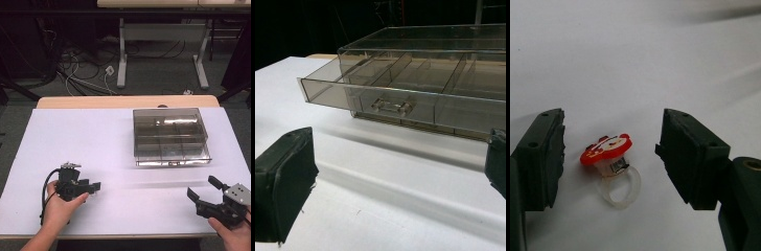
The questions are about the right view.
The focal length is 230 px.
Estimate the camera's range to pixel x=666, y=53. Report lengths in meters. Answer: 0.165 m
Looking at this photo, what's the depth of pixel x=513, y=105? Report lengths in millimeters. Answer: 99 mm
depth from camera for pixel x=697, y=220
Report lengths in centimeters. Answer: 13.3 cm
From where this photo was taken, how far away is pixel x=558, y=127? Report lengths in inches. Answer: 3.3 in
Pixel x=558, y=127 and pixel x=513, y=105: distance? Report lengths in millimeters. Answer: 32 mm
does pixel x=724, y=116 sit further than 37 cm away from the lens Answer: No
